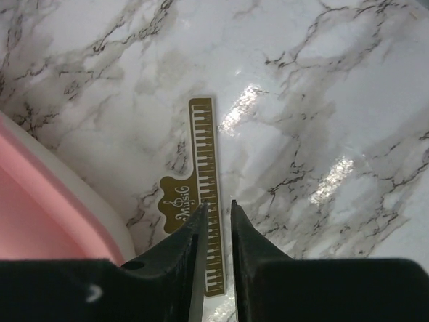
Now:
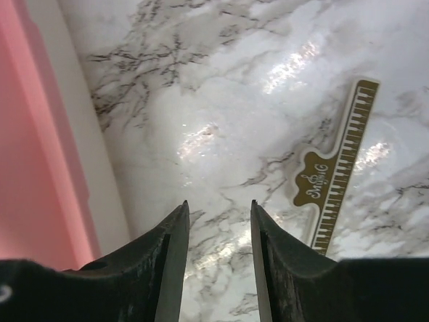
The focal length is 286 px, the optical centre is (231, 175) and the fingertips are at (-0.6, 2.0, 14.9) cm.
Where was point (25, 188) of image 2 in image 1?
out of view
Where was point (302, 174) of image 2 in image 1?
[165, 201]
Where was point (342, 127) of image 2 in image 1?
[190, 146]
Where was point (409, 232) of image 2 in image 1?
[296, 229]
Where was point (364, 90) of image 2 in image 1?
[198, 107]
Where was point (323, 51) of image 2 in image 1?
[157, 83]
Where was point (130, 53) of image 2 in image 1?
out of view
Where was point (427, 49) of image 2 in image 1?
[245, 58]
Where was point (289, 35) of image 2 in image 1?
[124, 78]
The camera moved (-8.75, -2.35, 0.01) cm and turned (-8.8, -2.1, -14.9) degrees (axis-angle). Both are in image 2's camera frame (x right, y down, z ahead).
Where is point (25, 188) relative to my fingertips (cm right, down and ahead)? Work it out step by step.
In image 1: out of view, so can't triangulate
Depth by eye ~ 14.2 cm
Right of the camera ~ -10.4 cm
Down from the camera ~ 0.7 cm
From the fingertips = (right, down, depth) - fingertips = (-10.4, 0.7, 14.2) - (-0.6, 2.0, 14.9) = (-9.8, -1.3, -0.7) cm
Between the fingers? no
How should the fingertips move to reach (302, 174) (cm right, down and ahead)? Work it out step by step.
In image 1: (165, 201)
Lens distortion: small
Corrected for the turn = (165, 201) rotated by (8.8, 2.1, 14.9) degrees = (177, 141)
Shift in x = 177 - 302 = -125 px
Pixels from centre = 177 - 231 = -54 px
Depth = (focal length * move right - pixels from centre * move ahead) / shift = (286 * (-8.75) - (-54) * 0.01) / (-125) = (-2502.5 - (-0.54)) / (-125) = -2501.96 / (-125) = 20.0 cm
Right of the camera = (x - centre x) * depth / focal length = (302 - 231) * 20.0 / 286 = 5.0 cm
Down from the camera = (y - centre y) * depth / focal length = (174 - 175) * 20.0 / 286 = -0.1 cm
From the fingertips = (right, down, depth) - fingertips = (5.0, -0.1, 20.0) - (-0.6, 2.0, 14.9) = (5.6, -2.1, 5.1) cm
Between the fingers? no
